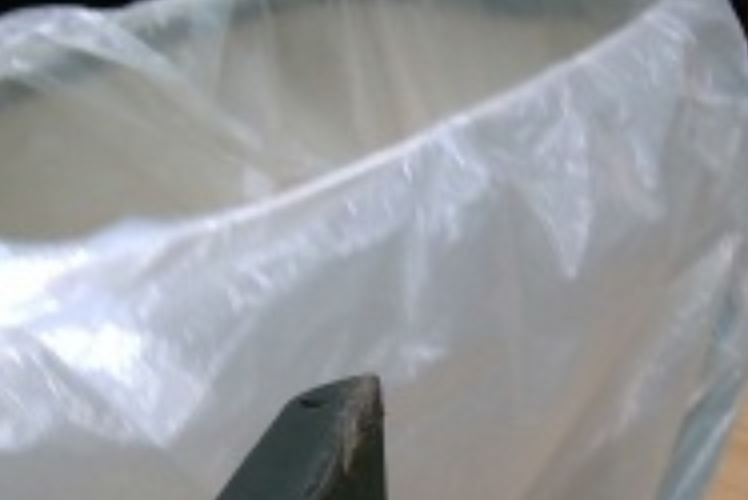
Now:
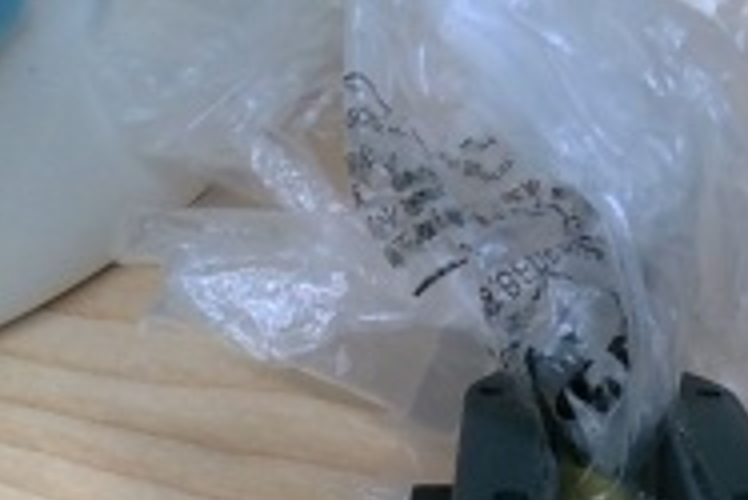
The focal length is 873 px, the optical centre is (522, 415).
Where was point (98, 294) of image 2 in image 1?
out of view
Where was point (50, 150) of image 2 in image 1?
out of view
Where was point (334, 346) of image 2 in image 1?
out of view
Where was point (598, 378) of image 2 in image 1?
out of view
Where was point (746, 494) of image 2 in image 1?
on the gripper
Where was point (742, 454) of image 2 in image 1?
on the gripper
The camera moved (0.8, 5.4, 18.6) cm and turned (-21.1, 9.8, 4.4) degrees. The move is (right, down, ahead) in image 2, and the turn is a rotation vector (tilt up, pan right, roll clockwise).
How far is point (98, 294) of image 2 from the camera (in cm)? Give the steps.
In image 1: out of view, so can't triangulate
Depth ≈ 13.6 cm
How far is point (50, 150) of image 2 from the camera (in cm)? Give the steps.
In image 1: out of view, so can't triangulate
Depth ≈ 11.4 cm
